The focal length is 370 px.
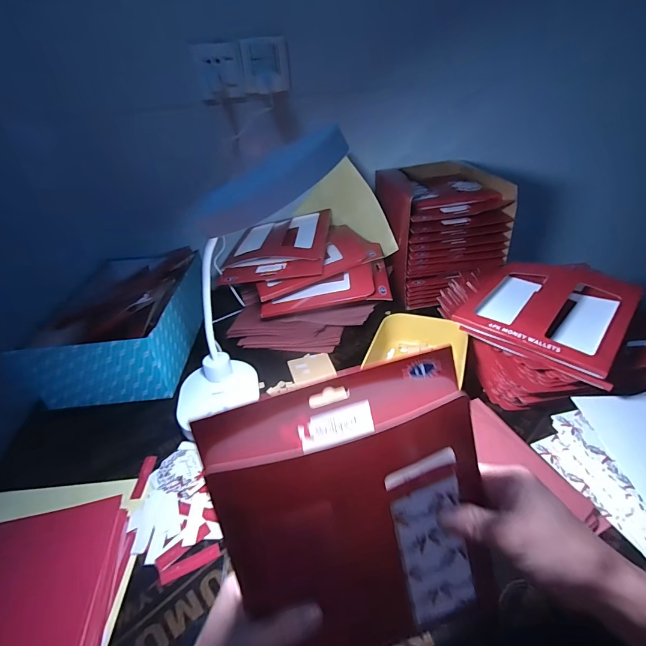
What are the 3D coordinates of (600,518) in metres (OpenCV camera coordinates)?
(0.299, 0.211, 0.399)

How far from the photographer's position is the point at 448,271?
0.760 meters

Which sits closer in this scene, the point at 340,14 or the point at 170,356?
the point at 170,356

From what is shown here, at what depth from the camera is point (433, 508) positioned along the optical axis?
283mm

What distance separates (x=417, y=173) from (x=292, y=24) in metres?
0.616

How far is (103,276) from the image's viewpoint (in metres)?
0.698

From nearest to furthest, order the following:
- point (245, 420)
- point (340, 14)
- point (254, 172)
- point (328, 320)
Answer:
point (245, 420)
point (328, 320)
point (254, 172)
point (340, 14)

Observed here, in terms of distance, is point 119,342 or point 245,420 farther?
point 119,342

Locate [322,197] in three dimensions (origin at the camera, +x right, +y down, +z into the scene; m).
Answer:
(-0.002, -0.277, 0.821)

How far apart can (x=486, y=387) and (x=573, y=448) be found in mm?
145

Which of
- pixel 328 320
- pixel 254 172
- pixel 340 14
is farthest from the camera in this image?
pixel 340 14

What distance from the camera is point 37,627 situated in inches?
18.38

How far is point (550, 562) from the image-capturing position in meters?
0.242

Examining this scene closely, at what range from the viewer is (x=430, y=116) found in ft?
3.149

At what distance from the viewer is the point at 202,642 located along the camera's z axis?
0.857 feet

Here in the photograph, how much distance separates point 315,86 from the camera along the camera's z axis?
111.7 cm

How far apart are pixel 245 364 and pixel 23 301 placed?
34.9 centimetres

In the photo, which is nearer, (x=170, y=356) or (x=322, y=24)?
(x=170, y=356)

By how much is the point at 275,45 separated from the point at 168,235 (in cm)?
42.0

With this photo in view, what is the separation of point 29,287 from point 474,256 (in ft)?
2.562

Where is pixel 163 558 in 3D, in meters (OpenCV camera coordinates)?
(-0.171, 0.251, 0.395)

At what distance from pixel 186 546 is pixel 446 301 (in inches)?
21.87

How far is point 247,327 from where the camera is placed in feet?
2.404
